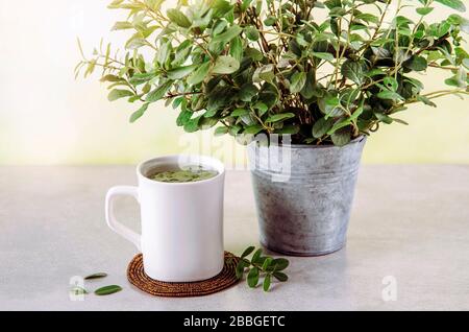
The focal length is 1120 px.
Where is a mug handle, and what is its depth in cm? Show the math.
Position in the image: (113, 218)
Endpoints: (116, 186), (139, 251)
Size in the image = √((139 − 116)² + (251 − 186)²) = 69 px
True size ≈ 6.9 cm
Depth = focal length × true size / size in the image = 1120 × 6.9 / 69 = 112.0 cm
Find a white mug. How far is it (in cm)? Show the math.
Position in the image: (176, 220)
Endpoints: (159, 157), (191, 280)
Size in the image = √((191 − 159)² + (280 − 157)²) = 127 px
True size ≈ 12.3 cm
Depth = focal length × true size / size in the image = 1120 × 12.3 / 127 = 108.5 cm
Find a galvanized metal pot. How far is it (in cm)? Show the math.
Position in the image: (304, 195)
Endpoints: (290, 254), (317, 146)
Size in the image = √((317 − 290)² + (254 − 146)²) = 111 px
True size ≈ 11.3 cm
Depth = focal length × true size / size in the image = 1120 × 11.3 / 111 = 114.0 cm
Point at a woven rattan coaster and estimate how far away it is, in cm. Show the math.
Position in the image: (182, 287)
Endpoints: (129, 281), (238, 280)
Size in the image = √((238 − 129)² + (281 − 280)²) = 109 px
True size ≈ 10.7 cm
Depth = focal length × true size / size in the image = 1120 × 10.7 / 109 = 109.9 cm
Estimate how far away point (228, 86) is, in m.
1.062
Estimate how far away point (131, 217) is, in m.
1.299
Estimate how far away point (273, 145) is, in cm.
111.3
